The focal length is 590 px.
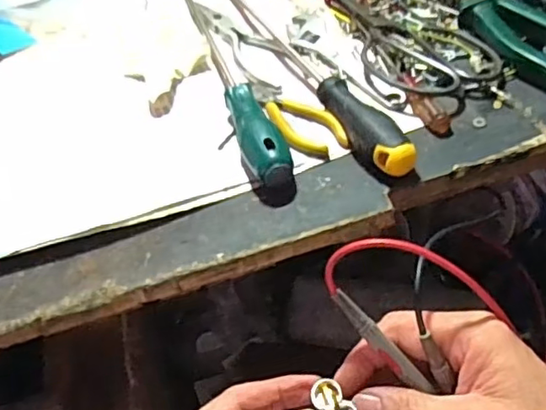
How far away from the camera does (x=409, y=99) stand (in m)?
0.422

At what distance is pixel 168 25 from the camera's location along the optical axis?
514mm

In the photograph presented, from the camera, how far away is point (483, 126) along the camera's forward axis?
0.404 meters

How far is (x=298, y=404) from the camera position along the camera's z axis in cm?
32.6

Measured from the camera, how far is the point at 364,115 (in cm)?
39.0

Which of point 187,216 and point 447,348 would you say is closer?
point 447,348

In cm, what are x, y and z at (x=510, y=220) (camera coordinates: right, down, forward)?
(21.3, 1.4, 52.4)

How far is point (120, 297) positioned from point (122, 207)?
0.061 meters

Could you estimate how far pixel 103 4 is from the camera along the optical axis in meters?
0.558

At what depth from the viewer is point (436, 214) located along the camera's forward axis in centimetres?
53.4

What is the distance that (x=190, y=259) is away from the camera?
353 millimetres

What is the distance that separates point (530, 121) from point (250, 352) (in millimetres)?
273

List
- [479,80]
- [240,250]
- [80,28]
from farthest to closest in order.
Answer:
[80,28]
[479,80]
[240,250]

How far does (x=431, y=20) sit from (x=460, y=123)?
0.134 metres

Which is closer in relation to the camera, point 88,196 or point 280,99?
point 88,196

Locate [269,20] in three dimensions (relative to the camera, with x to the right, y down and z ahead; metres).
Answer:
(-0.003, -0.161, 0.511)

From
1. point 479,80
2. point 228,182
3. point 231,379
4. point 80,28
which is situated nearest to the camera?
point 228,182

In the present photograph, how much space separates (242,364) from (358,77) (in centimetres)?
24.2

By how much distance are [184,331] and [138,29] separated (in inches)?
10.27

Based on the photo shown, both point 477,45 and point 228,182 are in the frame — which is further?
point 477,45

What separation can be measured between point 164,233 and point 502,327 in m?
0.200

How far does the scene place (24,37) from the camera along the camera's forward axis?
21.56 inches

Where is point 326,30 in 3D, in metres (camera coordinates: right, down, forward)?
(0.045, -0.147, 0.493)
